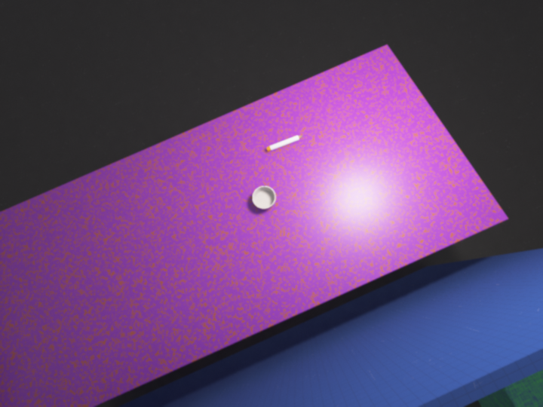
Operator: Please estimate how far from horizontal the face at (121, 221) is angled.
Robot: 0°
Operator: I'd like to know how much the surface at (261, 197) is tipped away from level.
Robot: 1°
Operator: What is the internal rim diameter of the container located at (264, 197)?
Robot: 76 millimetres
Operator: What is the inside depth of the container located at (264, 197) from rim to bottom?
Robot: 30 millimetres
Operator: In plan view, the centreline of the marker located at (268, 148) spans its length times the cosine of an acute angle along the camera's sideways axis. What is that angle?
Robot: 20°
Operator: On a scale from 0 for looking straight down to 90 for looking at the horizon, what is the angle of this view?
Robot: 16°
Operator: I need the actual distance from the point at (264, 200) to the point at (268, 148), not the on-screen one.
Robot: 195 millimetres
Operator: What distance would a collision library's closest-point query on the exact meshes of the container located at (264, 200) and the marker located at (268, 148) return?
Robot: 146 millimetres
